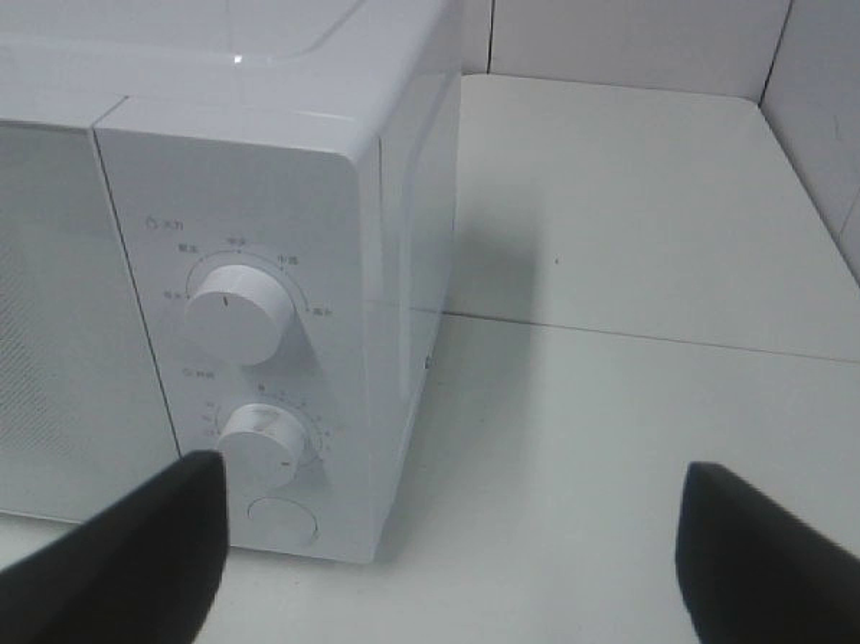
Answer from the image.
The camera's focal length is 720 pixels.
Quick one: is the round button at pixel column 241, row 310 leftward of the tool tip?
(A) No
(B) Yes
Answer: B
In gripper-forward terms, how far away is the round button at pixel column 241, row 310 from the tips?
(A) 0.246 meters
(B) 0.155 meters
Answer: B
